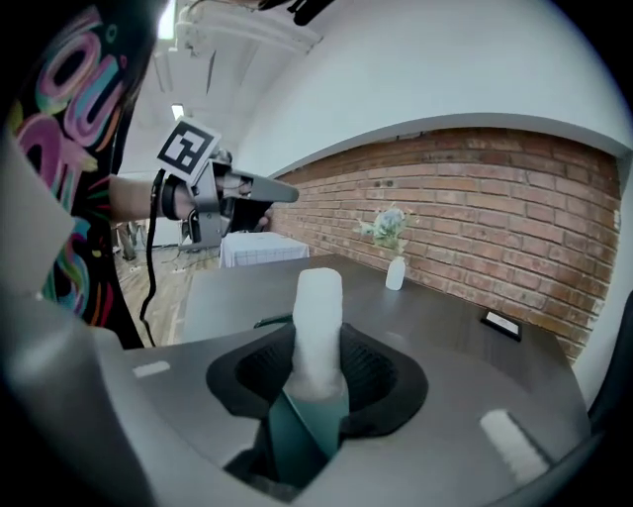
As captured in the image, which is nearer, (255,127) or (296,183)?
(296,183)

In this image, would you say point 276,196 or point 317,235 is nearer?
point 276,196

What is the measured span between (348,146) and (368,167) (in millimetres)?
174

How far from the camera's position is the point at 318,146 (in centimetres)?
83.4

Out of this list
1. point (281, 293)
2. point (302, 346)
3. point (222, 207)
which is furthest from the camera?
point (281, 293)

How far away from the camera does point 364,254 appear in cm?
81.6

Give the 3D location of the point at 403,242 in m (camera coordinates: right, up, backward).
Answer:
(0.321, 0.038, -0.525)

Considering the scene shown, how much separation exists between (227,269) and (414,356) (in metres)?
0.711

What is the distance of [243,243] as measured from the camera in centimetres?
110.9

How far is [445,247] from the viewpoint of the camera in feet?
1.607

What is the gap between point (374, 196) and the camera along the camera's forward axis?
2.396 feet

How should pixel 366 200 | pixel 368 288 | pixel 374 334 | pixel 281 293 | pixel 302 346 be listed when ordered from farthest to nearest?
pixel 366 200
pixel 368 288
pixel 281 293
pixel 374 334
pixel 302 346

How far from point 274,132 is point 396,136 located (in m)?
1.446

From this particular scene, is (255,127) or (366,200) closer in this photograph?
(366,200)

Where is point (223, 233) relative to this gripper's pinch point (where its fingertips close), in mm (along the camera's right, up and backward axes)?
(-116, 77, -65)

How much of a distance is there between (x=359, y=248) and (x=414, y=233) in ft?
1.048

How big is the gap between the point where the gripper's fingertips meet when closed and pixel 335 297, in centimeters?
2.7

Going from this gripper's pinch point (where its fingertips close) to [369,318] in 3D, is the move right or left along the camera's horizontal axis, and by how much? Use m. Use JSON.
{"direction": "right", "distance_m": 0.141}

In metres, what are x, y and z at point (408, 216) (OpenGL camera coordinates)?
(0.332, 0.131, -0.494)

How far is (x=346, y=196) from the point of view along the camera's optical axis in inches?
34.61

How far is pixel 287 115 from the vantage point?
44.62 inches

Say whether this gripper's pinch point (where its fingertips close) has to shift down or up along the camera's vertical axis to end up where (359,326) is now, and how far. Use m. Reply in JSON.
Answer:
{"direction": "down", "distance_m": 0.130}

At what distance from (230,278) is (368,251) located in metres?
0.675

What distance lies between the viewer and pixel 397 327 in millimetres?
332

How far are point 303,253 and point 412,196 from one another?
2.865 feet

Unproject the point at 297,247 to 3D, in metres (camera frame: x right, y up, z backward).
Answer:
(-0.172, 0.039, -1.170)

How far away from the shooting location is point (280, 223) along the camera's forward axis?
1.670 metres
